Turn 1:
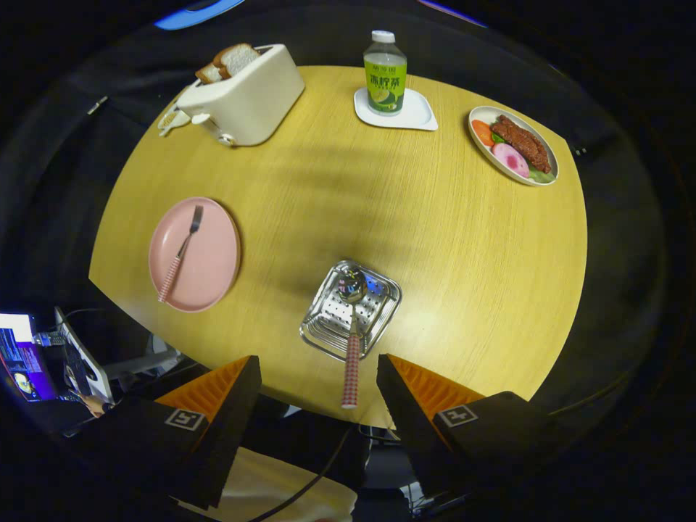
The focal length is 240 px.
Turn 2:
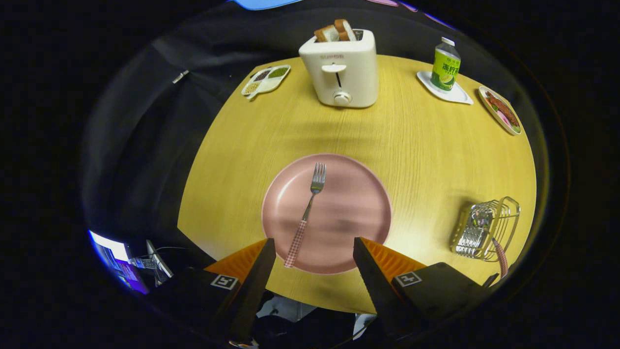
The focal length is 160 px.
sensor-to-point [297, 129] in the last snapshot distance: 13.0 inches.
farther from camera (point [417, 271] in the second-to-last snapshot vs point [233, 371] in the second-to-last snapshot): Point [417, 271] in the second-to-last snapshot.
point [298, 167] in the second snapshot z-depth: 10.9 inches.
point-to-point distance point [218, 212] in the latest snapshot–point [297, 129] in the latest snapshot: 11.2 inches.
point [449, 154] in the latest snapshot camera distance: 8.3 inches.
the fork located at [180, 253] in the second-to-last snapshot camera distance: 13.2 inches.
